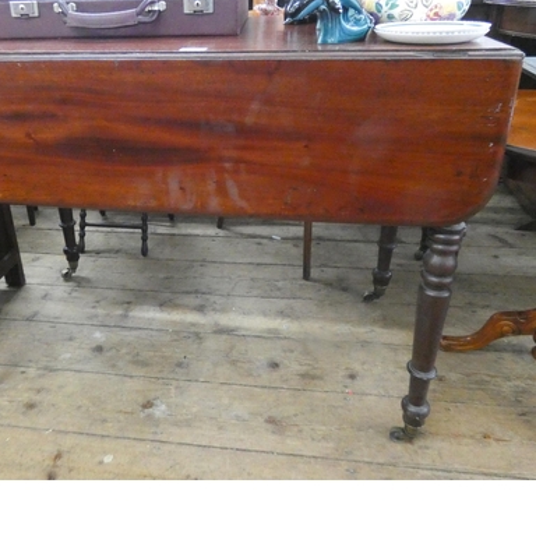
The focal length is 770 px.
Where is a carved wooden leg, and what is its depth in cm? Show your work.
Position in the image: (430, 324)
Edges: (408, 438), (447, 229)
Size in the image = √((447 − 408)² + (438 − 229)²) = 213 px
Physical size ≈ 37.8 cm
Distance = focal length × physical size ÷ size in the image = 770 × 37.8 ÷ 213 = 136.6 cm
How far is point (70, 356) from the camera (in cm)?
180.3
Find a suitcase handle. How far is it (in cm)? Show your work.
Position in the image: (112, 17)
Edges: (64, 18), (164, 9)
Size in the image = √((164 − 64)² + (18 − 9)²) = 100 px
Physical size ≈ 17.2 cm
Distance = focal length × physical size ÷ size in the image = 770 × 17.2 ÷ 100 = 132.4 cm
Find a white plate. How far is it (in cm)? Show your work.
Position in the image: (433, 31)
Edges: (376, 31), (489, 30)
Size in the image = √((489 − 376)² + (31 − 30)²) = 113 px
Physical size ≈ 17.1 cm
Distance = focal length × physical size ÷ size in the image = 770 × 17.1 ÷ 113 = 116.5 cm
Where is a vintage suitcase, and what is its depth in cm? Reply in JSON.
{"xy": [120, 9], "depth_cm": 136.7}
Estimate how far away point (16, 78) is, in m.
1.292
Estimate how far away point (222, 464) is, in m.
1.479
